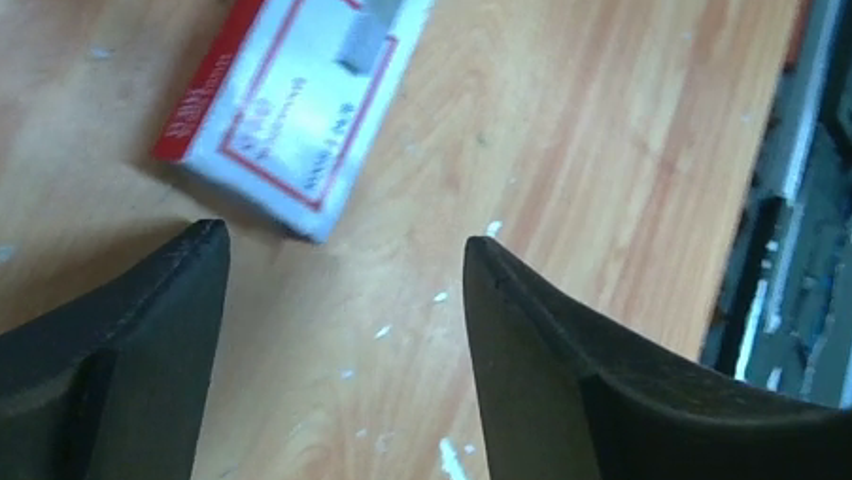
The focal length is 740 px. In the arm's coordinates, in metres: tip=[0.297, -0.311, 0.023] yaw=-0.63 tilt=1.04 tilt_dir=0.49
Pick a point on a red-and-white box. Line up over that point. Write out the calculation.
Red-and-white box: pixel (276, 121)
Going straight down, the gripper lands at: (323, 241)
Offset right in the image ≈ -0.013 m
Offset up in the image ≈ 0.024 m
Image right, in the arm's axes = (cos(yaw), sin(yaw)) = (cos(-0.63), sin(-0.63)) = (0.808, -0.589)
Image up, in the arm's axes = (-sin(yaw), cos(yaw)) = (0.589, 0.808)
Move = offset right · image right + offset up · image up = -0.013 · (0.808, -0.589) + 0.024 · (0.589, 0.808) = (0.004, 0.027) m
Goal = tip + move = (0.297, -0.311) + (0.004, 0.027) = (0.301, -0.284) m
Length of the move = √(0.004² + 0.027²) = 0.027 m
Lined up already (within 0.02 m)? 0.027 ≥ 0.02, so no
